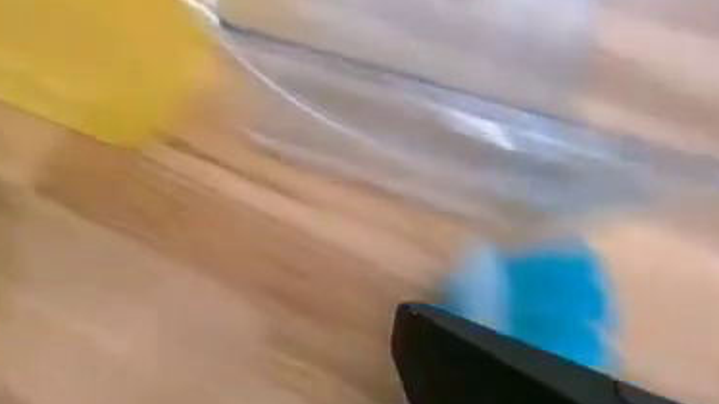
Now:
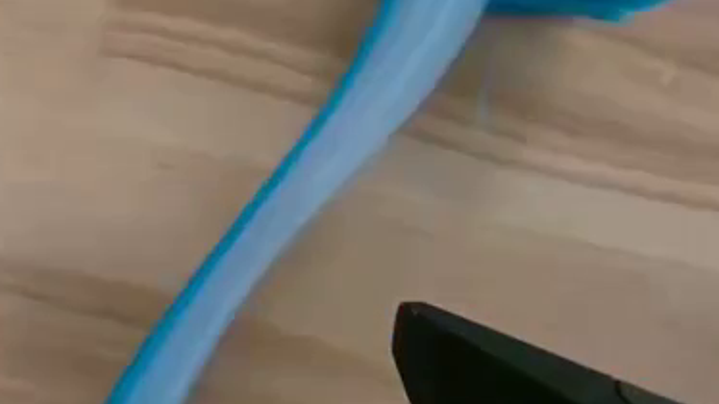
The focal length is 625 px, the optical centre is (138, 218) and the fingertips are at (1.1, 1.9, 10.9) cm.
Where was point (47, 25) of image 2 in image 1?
[222, 344]
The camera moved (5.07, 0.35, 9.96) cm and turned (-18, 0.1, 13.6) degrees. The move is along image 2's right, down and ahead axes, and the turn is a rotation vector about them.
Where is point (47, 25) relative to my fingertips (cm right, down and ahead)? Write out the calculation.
Match in image 1: (222, 344)
Lens distortion: small
Corrected for the turn = (222, 344) rotated by (18, -0.1, -13.6) degrees = (224, 124)
Disparity in x = 224 - 47 = 177 px
Pixels from centre = 224 - 138 = 86 px
Depth = (focal length * move right - pixels from centre * move ahead) / disparity = (625 * 5.07 - 86 * 9.96) / 177 = (3168.75 - 856.56) / 177 = 2312.19 / 177 = 13.1 cm
Right of the camera = (x - centre x) * depth / focal length = (47 - 138) * 13.1 / 625 = -1.9 cm
Down from the camera = (y - centre y) * depth / focal length = (25 - 218) * 13.1 / 625 = -4.0 cm
Offset = (right, down, depth) - fingertips = (-1.9, -4.0, 13.1) - (1.1, 1.9, 10.9) = (-3.0, -5.9, 2.2) cm
Between the fingers? no
